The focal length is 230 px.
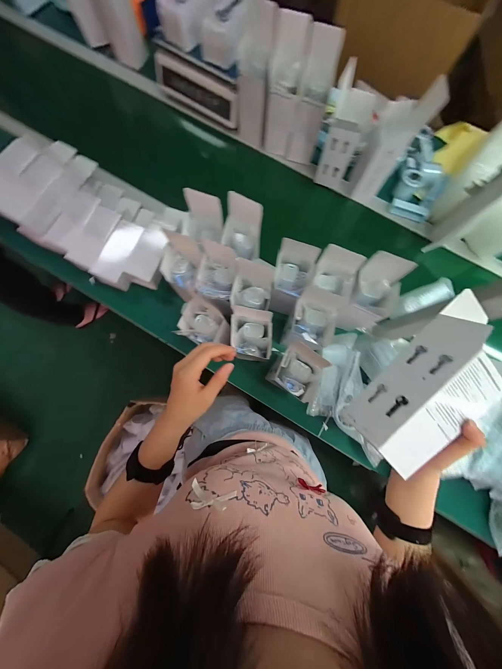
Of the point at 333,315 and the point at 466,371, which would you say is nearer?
the point at 466,371

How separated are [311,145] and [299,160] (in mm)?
51

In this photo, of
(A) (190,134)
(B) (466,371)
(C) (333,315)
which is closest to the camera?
(B) (466,371)

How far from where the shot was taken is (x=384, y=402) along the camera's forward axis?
28.5 cm

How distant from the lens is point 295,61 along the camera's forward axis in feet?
1.699

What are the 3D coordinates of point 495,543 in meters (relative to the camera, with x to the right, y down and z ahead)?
(0.546, 0.468, 0.510)

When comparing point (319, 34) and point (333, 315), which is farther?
point (319, 34)

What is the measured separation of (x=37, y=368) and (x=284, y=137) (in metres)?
1.990

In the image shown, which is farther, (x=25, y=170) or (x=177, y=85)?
(x=177, y=85)

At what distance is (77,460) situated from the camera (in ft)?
5.982

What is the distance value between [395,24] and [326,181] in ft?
2.053

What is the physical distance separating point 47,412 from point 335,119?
2226 millimetres

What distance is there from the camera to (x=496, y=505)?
522 millimetres

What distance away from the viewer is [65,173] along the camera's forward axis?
574mm

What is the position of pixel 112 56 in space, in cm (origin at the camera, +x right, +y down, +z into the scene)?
(-45.2, -90.9, 74.8)

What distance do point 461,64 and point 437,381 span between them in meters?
1.681

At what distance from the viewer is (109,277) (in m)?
0.566

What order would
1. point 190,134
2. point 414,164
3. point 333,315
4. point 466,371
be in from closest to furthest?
point 466,371
point 333,315
point 414,164
point 190,134

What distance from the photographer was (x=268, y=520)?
8.38 inches

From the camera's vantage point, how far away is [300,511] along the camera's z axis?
229 mm

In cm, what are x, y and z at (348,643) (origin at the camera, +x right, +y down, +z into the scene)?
(5.5, 17.5, 12.9)

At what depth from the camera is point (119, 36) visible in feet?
2.240

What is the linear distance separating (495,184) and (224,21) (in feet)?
2.395
